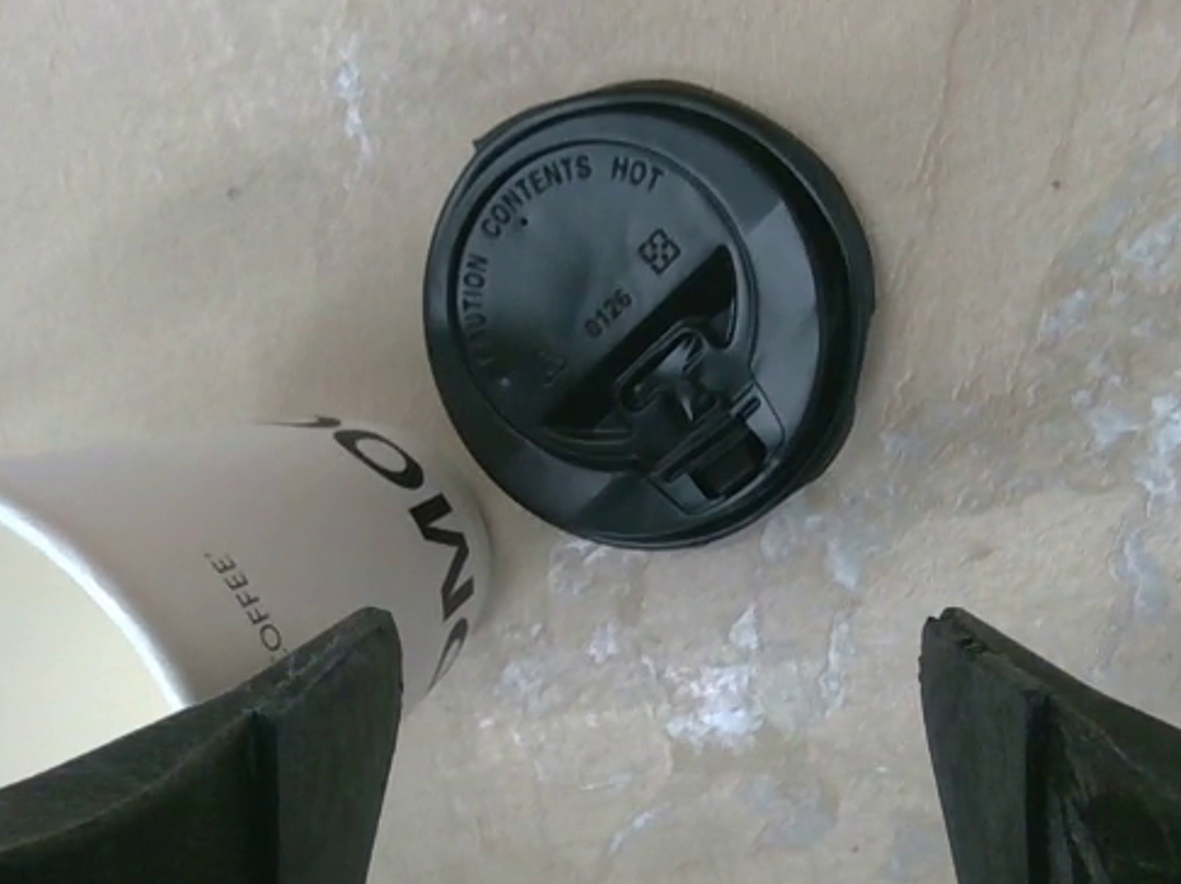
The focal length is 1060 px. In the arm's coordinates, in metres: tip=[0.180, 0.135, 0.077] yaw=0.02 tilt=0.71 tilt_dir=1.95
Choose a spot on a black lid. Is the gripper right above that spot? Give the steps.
Black lid: at (647, 314)
Going straight down, the gripper lands at: (750, 531)
Error right in the image ≈ -0.019 m
Error up in the image ≈ 0.041 m
Image right, in the arm's axes = (cos(yaw), sin(yaw)) = (cos(0.02), sin(0.02)) = (1.000, 0.020)
Image up, in the arm's axes = (-sin(yaw), cos(yaw)) = (-0.020, 1.000)
Move = error right × image right + error up × image up = -0.019 × (1.000, 0.020) + 0.041 × (-0.020, 1.000) = (-0.020, 0.041) m
Target = tip + move = (0.180, 0.135) + (-0.020, 0.041) = (0.160, 0.176) m
Length of the move = √((-0.020)² + 0.041²) = 0.046 m
Lined up (within 0.02 m)? 0.046 ≥ 0.02, so no
